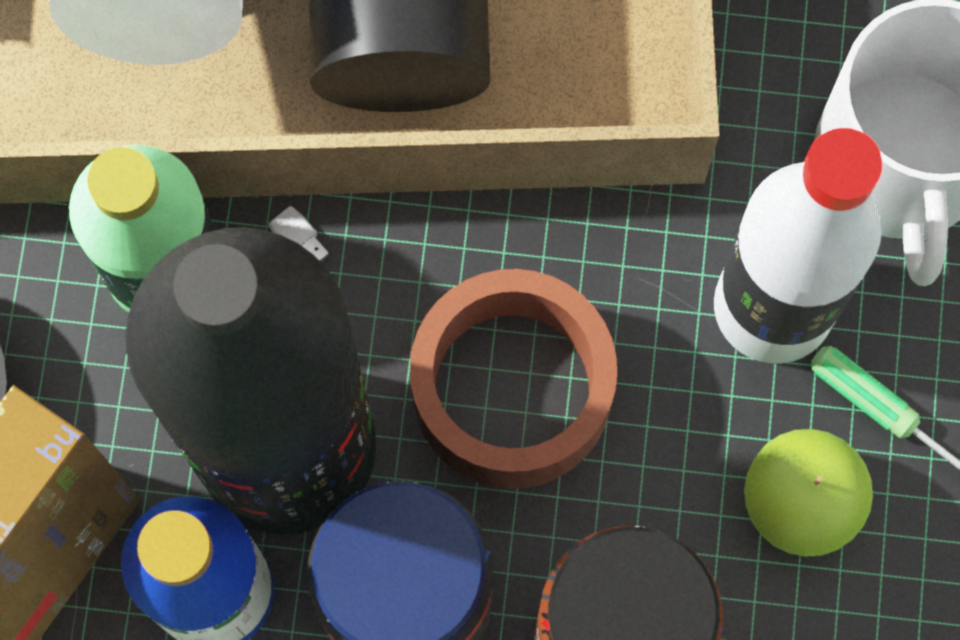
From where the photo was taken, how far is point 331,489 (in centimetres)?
105.3

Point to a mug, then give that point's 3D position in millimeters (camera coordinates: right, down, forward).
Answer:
(908, 123), at (216, -99, 1169)

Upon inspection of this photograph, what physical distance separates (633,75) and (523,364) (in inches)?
6.30

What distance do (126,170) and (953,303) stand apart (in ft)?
1.366

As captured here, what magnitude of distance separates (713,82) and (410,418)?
22.0cm

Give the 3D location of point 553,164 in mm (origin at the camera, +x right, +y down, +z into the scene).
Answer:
(36, -76, 1128)

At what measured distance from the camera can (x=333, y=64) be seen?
1.102m

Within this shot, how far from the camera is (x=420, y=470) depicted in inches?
44.53

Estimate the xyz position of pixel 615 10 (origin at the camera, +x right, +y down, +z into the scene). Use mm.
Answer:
(69, -158, 1185)

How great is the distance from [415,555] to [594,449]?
156 mm

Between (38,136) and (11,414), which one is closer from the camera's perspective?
(11,414)

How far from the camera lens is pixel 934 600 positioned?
3.660ft

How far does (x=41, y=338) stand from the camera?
1.147 m

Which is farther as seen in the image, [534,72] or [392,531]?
[534,72]

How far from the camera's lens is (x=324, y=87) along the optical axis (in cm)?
113.3

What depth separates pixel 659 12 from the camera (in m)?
1.185

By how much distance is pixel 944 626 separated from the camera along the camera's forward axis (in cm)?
111.3

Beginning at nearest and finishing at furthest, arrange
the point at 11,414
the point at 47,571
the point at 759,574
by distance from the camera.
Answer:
the point at 11,414
the point at 47,571
the point at 759,574
